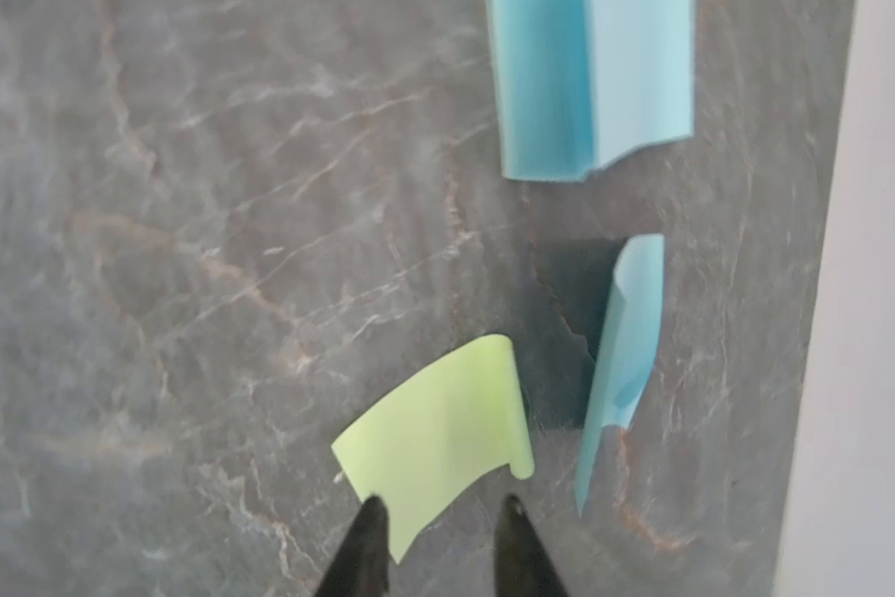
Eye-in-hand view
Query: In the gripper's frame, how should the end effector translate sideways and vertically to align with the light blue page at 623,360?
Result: 0.075 m to the right / 0.032 m down
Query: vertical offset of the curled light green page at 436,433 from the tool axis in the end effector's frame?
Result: 0.033 m down
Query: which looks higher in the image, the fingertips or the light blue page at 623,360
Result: The light blue page at 623,360
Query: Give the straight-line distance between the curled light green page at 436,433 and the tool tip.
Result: Roughly 0.065 m
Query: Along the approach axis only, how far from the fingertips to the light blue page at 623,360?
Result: Roughly 0.092 m
